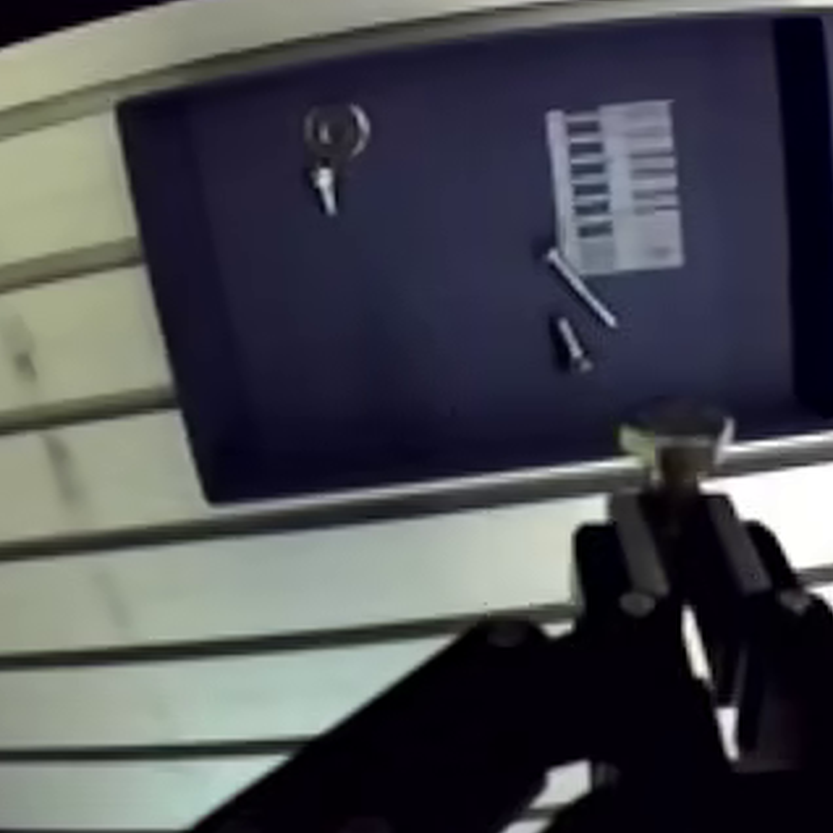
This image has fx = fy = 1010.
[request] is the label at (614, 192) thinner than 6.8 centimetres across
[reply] Yes.
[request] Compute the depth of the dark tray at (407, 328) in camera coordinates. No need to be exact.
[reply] 30 centimetres.
